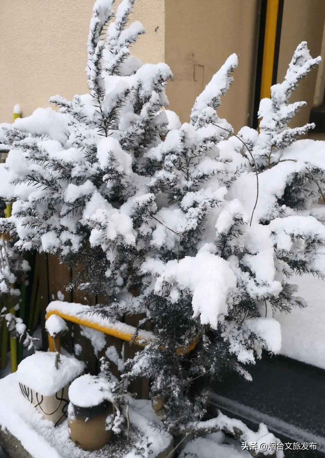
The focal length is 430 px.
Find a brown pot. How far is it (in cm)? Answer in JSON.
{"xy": [89, 425], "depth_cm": 169.0}
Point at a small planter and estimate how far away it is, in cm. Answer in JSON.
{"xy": [48, 383], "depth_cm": 178.5}
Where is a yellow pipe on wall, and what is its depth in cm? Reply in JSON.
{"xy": [108, 331], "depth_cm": 178.8}
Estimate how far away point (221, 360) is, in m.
1.418
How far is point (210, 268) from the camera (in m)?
1.170
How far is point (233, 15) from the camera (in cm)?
261.1
